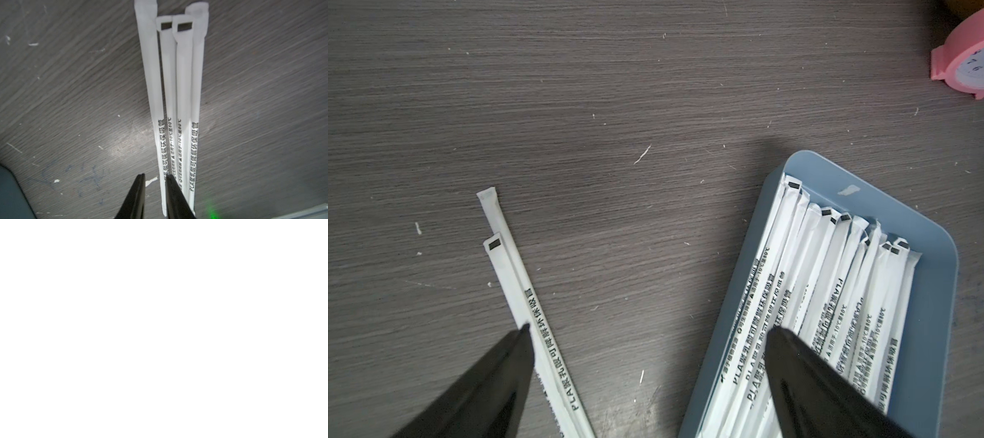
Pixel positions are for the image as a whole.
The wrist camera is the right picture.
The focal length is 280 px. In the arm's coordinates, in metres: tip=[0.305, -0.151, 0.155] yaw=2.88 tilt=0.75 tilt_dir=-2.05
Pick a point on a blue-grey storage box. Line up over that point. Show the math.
Blue-grey storage box: at (929, 295)
Where the gripper would land: (609, 302)
Offset right in the picture ≈ 0.291 m
Offset up in the picture ≈ 0.001 m
Picture right, in the arm's axes = (cos(yaw), sin(yaw)) = (cos(2.88), sin(2.88)) = (-0.966, 0.259)
Picture up, in the arm's axes = (-sin(yaw), cos(yaw)) = (-0.259, -0.966)
Move = offset right * picture right + offset up * picture up = 0.291 * (-0.966, 0.259) + 0.001 * (-0.259, -0.966) = (-0.281, 0.074) m
Target = tip + move = (0.305, -0.151) + (-0.281, 0.074) = (0.024, -0.077) m
Length of the move = sqrt((-0.281)^2 + 0.074^2) = 0.291 m
Lined up before the move (within 0.02 m)? 0.291 >= 0.02, so no
